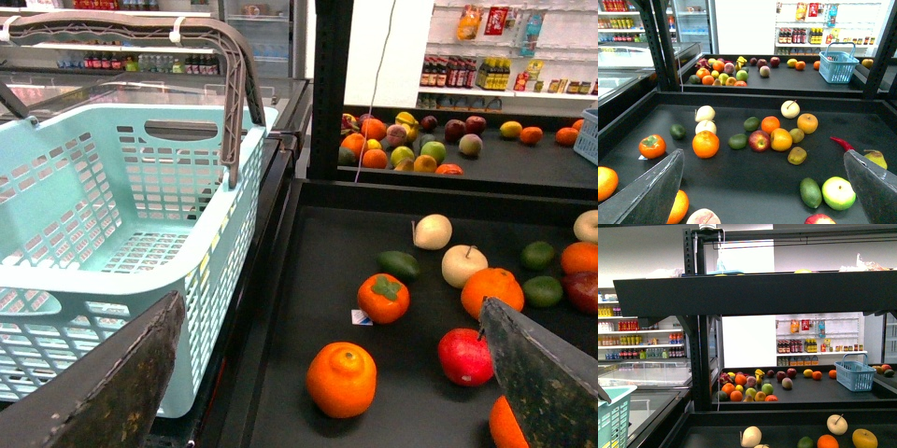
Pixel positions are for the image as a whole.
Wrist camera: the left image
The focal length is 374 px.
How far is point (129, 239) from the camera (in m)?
0.558
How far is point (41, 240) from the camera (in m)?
0.422
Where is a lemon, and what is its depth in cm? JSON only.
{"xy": [374, 144], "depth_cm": 128.1}
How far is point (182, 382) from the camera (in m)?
0.287
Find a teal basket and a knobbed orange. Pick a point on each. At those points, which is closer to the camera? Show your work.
Teal basket: at (112, 215), depth ≈ 54.8 cm
Knobbed orange: at (340, 377), depth ≈ 45.6 cm
Compare the depths: 45.6 < 54.8
Closer: knobbed orange
